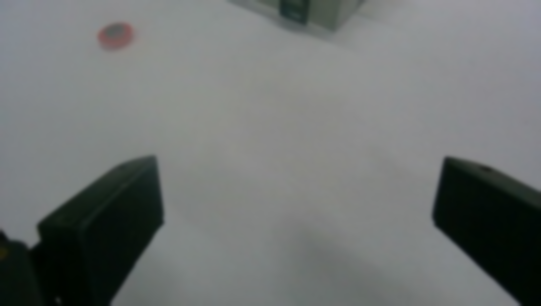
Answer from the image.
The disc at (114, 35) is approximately 3 cm in width.
